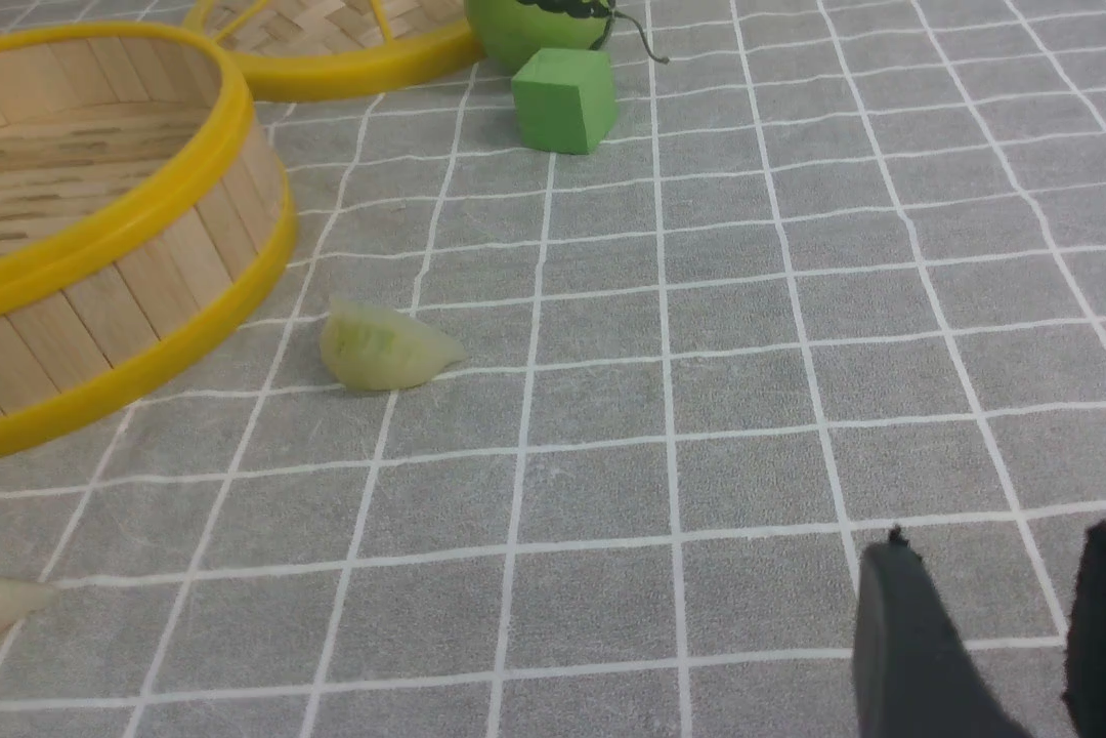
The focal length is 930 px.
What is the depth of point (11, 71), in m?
0.46
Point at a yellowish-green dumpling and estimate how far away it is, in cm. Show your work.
Pixel: (385, 352)
Endpoints: (321, 338), (447, 365)
Apparent span = sqrt((447 - 321)^2 + (365 - 338)^2) = 129 px
Real span: about 4.7 cm
Depth = focal length * real span / apparent span = 930 * 4.7 / 129 = 33.9 cm
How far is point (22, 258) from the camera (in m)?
0.30
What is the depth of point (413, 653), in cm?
25.8
